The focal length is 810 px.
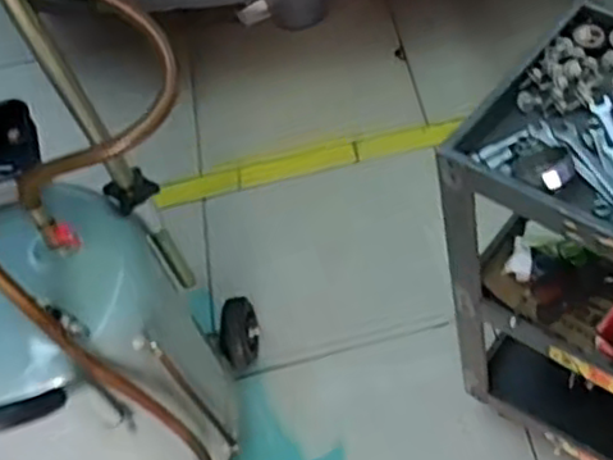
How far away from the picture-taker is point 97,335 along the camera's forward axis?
1152 mm

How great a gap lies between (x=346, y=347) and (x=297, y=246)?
9.96 inches

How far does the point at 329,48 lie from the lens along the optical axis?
2.33 metres

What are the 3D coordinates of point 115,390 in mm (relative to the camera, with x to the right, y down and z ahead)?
(-239, 211, 1162)

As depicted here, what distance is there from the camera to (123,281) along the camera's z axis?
3.899 ft

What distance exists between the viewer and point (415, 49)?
7.824ft

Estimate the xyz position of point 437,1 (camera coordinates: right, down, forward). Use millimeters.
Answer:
(383, -669, 2331)

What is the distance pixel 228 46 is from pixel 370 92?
41.2cm

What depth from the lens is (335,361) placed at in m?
1.76

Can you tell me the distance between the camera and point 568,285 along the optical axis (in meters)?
1.21

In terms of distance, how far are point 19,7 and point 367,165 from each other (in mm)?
1002

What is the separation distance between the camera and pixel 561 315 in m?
1.19

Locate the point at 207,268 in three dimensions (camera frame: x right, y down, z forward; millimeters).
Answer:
(-210, 87, 1953)

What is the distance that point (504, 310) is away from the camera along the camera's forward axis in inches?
47.77

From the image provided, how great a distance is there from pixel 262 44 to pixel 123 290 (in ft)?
4.31

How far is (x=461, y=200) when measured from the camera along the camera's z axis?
1037 millimetres
